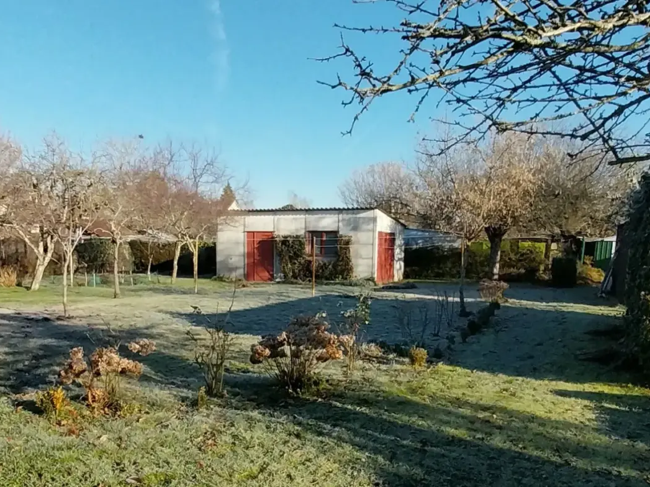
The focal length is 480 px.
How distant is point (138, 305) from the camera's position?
11054 mm

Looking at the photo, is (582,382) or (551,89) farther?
(582,382)

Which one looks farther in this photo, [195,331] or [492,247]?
[492,247]

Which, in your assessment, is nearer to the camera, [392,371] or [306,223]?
[392,371]

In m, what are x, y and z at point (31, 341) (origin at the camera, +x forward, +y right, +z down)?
(6.69, -4.11, 1.38)

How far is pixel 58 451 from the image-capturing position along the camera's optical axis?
119 inches

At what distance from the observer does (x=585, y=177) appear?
132 inches

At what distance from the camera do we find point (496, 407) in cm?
423

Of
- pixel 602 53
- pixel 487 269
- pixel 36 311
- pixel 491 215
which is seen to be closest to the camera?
pixel 602 53

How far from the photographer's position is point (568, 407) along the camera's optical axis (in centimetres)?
438

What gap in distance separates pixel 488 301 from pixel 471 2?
11.1 m

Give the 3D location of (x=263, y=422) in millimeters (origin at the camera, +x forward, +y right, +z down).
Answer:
(3657, -468, 1365)

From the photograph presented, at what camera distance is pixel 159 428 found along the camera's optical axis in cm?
348

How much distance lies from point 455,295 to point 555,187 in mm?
6478

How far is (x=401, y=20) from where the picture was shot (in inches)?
78.7

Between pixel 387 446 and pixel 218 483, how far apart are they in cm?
118

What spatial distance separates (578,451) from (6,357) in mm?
6001

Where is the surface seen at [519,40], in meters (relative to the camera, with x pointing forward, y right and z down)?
(1.88, 0.75, -0.79)

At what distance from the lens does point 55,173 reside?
1175cm

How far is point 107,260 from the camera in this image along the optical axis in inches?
800

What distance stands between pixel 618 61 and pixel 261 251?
18.5m

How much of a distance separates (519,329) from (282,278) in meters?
12.5

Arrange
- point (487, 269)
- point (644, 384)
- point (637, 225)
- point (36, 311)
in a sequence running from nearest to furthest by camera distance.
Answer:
point (644, 384) → point (637, 225) → point (36, 311) → point (487, 269)
